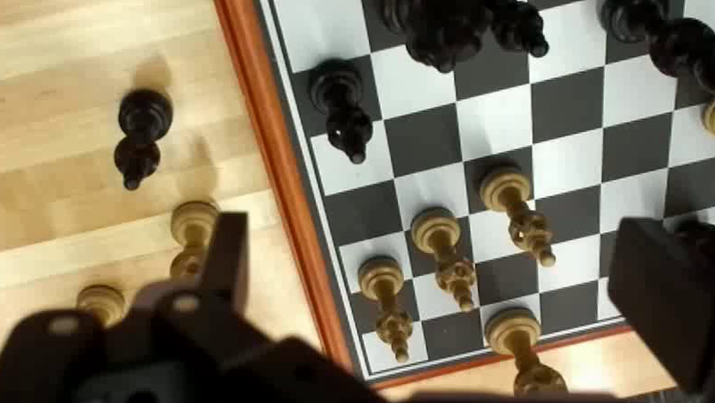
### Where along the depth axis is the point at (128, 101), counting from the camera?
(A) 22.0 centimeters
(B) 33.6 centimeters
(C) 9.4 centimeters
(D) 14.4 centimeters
B

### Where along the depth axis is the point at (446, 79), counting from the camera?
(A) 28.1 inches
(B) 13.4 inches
B

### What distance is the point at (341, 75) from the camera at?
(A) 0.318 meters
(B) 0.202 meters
A

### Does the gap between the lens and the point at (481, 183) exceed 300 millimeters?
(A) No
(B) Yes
B

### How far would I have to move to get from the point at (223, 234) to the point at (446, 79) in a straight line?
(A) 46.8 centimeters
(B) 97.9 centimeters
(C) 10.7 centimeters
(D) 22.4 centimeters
D

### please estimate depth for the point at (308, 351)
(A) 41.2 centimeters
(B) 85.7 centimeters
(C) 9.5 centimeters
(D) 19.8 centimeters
C

